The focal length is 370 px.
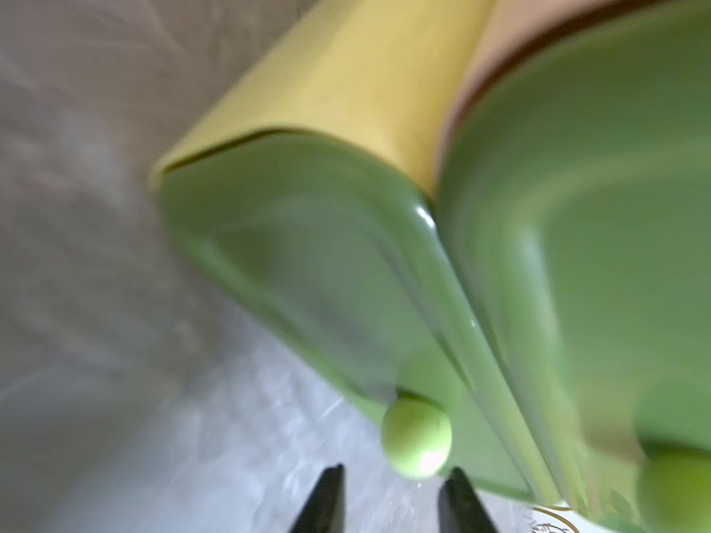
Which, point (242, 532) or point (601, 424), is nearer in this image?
point (601, 424)

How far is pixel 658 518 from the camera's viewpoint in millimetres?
75

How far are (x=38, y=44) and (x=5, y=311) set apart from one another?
0.167 feet

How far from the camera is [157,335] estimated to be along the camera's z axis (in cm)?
9.8

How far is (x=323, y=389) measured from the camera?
145 millimetres

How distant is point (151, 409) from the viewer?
0.316 feet

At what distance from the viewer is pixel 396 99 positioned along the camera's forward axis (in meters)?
0.06

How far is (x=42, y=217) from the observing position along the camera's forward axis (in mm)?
82

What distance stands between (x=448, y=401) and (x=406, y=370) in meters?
0.02

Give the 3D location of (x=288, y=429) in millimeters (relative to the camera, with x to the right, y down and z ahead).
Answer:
(-23, 54, 130)

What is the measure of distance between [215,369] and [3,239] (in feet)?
0.17

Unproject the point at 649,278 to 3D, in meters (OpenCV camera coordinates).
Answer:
(0.040, 0.002, 0.047)

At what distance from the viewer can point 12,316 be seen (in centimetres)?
7.8

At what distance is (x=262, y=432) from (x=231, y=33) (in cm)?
11.7

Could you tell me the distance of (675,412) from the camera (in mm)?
67

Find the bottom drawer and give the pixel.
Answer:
(312, 267)

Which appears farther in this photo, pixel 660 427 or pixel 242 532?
pixel 242 532

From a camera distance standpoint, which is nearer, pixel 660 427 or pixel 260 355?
pixel 660 427
